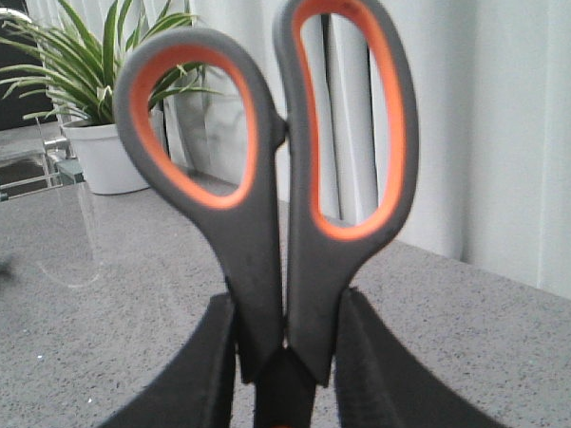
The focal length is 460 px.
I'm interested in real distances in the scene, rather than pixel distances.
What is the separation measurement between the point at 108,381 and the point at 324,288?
30.9cm

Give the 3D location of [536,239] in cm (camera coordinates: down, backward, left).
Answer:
(2.4, -44.4, -23.8)

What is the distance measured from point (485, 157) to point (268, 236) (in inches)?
17.03

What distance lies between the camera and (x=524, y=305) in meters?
0.415

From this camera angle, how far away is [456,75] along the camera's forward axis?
0.475m

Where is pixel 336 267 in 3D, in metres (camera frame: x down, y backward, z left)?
(0.014, -0.122, -0.013)

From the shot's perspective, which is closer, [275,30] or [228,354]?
[228,354]

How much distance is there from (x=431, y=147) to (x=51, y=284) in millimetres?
456

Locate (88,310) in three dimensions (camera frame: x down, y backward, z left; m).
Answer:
(0.098, -0.478, 0.199)

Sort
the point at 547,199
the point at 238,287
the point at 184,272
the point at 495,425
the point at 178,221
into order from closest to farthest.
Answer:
the point at 495,425 < the point at 238,287 < the point at 547,199 < the point at 184,272 < the point at 178,221

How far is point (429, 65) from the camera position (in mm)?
473

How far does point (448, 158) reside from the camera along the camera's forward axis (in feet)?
1.630

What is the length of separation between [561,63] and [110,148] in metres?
0.703

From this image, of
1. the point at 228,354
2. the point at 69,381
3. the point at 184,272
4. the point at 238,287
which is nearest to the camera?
the point at 228,354

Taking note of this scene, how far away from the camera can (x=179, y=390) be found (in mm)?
75

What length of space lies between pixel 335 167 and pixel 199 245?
0.213m

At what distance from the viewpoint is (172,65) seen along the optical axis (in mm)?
127

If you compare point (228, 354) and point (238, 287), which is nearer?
point (228, 354)

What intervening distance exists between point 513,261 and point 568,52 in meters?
0.212

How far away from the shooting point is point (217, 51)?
4.90 inches

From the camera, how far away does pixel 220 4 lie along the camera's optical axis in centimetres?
72.6

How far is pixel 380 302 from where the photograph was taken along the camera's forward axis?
0.440 metres
